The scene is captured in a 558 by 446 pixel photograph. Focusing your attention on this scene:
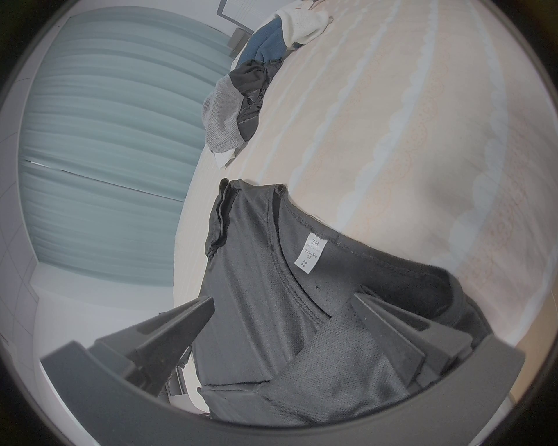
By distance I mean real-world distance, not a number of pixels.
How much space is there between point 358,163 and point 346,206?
1.50 inches

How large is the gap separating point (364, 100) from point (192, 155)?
1534 millimetres

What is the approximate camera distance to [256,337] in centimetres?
16.0

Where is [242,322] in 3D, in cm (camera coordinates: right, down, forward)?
(-5.0, 13.6, 18.1)

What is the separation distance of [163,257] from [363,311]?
2.42 meters

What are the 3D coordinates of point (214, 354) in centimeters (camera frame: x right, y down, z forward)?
(-13.6, 27.9, 24.1)

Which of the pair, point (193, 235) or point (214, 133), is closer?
point (214, 133)

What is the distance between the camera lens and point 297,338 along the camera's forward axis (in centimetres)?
11.9

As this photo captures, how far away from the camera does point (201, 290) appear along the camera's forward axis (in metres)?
0.36

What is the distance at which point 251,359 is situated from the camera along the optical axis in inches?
6.19

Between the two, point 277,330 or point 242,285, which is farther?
point 242,285

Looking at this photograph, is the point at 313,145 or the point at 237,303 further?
the point at 237,303

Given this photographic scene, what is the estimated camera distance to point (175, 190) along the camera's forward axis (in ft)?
4.45

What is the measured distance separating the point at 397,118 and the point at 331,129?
0.07m

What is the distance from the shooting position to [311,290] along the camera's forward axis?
125mm

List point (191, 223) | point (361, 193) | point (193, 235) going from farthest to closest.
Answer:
point (191, 223) → point (193, 235) → point (361, 193)

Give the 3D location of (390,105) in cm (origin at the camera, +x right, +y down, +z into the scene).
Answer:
(9.9, -10.4, 9.2)

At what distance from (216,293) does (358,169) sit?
1.018ft

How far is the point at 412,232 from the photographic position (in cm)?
7.6

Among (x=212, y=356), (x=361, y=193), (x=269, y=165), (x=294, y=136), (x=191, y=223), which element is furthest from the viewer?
(x=191, y=223)

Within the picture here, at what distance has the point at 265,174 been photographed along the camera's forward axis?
224 millimetres

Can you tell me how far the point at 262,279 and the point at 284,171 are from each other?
0.14 metres

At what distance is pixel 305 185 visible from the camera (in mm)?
156
